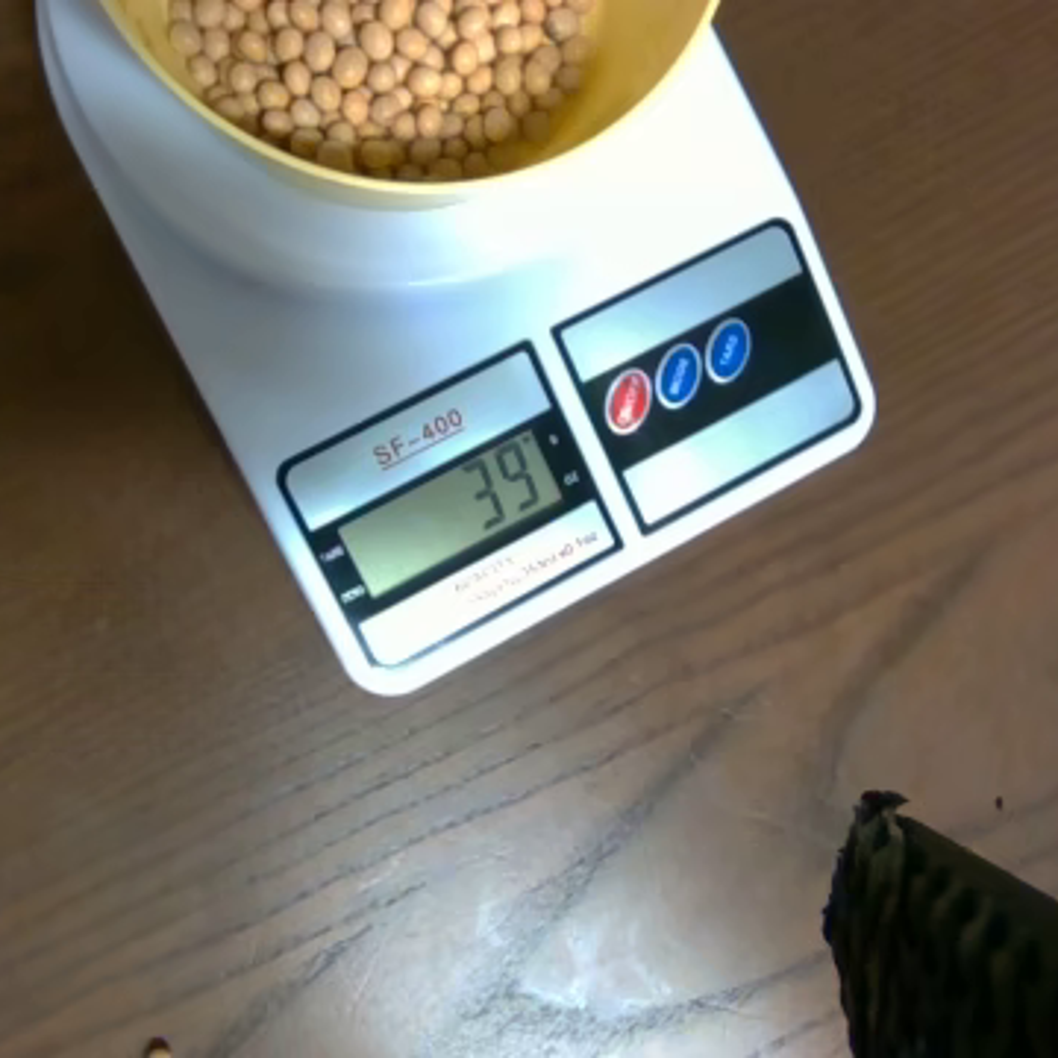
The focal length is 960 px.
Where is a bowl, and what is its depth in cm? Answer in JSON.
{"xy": [633, 57], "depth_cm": 18.2}
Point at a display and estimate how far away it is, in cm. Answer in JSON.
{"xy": [498, 489], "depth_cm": 22.7}
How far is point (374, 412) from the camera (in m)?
0.220
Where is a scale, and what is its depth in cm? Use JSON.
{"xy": [521, 377], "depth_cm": 22.6}
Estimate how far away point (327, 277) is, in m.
0.208
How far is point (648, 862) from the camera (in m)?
0.249
